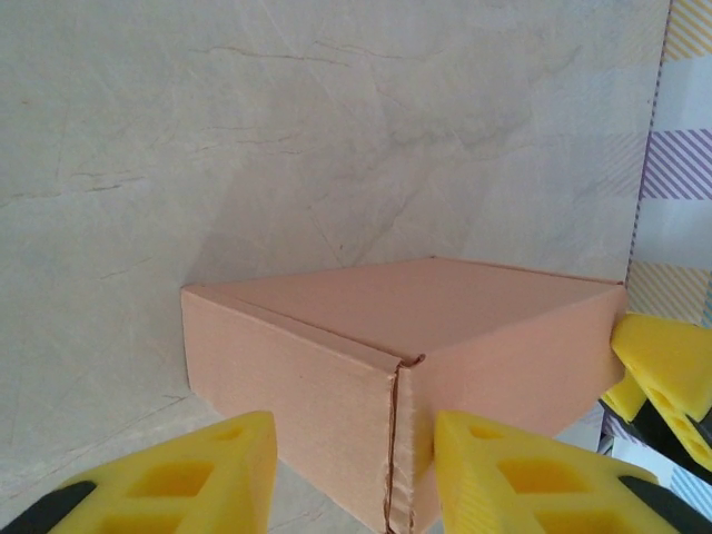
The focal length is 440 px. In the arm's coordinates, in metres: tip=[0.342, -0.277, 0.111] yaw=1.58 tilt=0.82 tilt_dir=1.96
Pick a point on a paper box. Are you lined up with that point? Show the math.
Paper box: pixel (354, 355)
Where the gripper would land if lowered vertically: (343, 428)
Error right in the image: about 0.004 m
Error up in the image: about 0.015 m
Image right, in the arm's axes = (cos(yaw), sin(yaw)) = (cos(1.58), sin(1.58)) = (-0.009, 1.000)
Image up, in the arm's axes = (-sin(yaw), cos(yaw)) = (-1.000, -0.009)
Move = error right * image right + error up * image up = 0.004 * (-0.009, 1.000) + 0.015 * (-1.000, -0.009) = (-0.015, 0.004) m
Target = tip + move = (0.342, -0.277) + (-0.015, 0.004) = (0.327, -0.273) m
Length of the move = sqrt((-0.015)^2 + 0.004^2) = 0.016 m
Lined up (within 0.02 m)? 0.016 < 0.02, so yes
